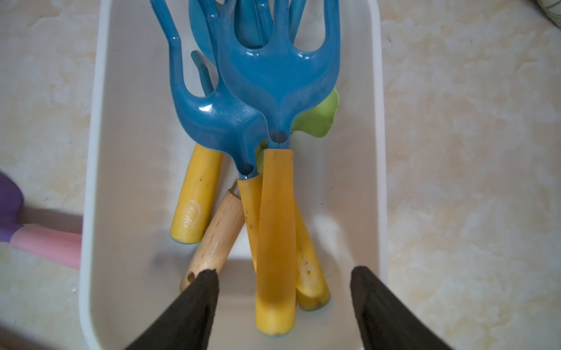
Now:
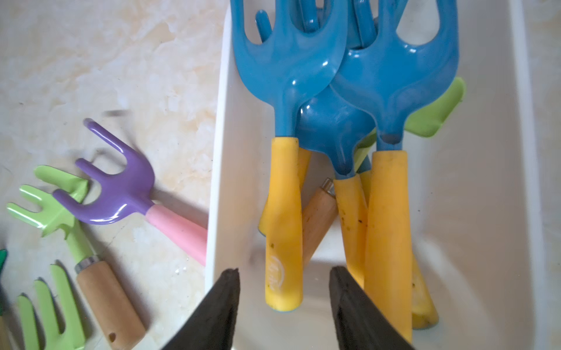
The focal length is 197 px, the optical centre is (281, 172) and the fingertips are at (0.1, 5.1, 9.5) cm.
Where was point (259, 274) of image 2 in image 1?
[171, 281]
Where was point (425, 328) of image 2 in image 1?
[316, 309]
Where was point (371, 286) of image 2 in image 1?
[264, 280]
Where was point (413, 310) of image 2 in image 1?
[306, 294]
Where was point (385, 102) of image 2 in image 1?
[278, 104]
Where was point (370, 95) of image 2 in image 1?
[264, 96]
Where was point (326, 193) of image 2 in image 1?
[233, 195]
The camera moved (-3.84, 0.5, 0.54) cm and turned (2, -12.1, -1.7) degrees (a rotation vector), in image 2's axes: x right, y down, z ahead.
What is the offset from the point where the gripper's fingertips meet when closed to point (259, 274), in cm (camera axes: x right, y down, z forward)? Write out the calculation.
In image 1: (171, 281)
Lens distortion: small
Without the rotation = (171, 281) rotated by (-2, 12.1, 1.7) degrees = (216, 277)
Shift in x = 216 - 259 = -43 px
Pixels from centre = 216 - 281 = -65 px
Depth = (focal length * move right - pixels from centre * move ahead) / shift = (197 * (-3.84) - (-65) * 0.54) / (-43) = (-756.48 - (-35.1)) / (-43) = -721.38 / (-43) = 16.8 cm
Right of the camera: about -1.9 cm
Down from the camera: about 8.2 cm
Offset = (right, down, depth) - fingertips = (-1.9, 8.2, 16.8) - (0.1, 5.1, 9.5) = (-2.0, 3.1, 7.3) cm
Would the fingertips close on that exact spot? no
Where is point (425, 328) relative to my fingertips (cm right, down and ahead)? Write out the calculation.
In image 1: (316, 309)
Lens distortion: small
Without the rotation = (316, 309) rotated by (-2, 12.1, 1.7) degrees = (358, 330)
Shift in x = 358 - 425 = -67 px
Pixels from centre = 358 - 281 = 77 px
Depth = (focal length * move right - pixels from centre * move ahead) / shift = (197 * (-3.84) - 77 * 0.54) / (-67) = (-756.48 - 41.58) / (-67) = -798.06 / (-67) = 11.9 cm
Right of the camera: about 8.7 cm
Down from the camera: about 8.9 cm
Offset = (right, down, depth) - fingertips = (8.7, 8.9, 11.9) - (0.1, 5.1, 9.5) = (8.6, 3.8, 2.4) cm
Would the fingertips close on that exact spot? no
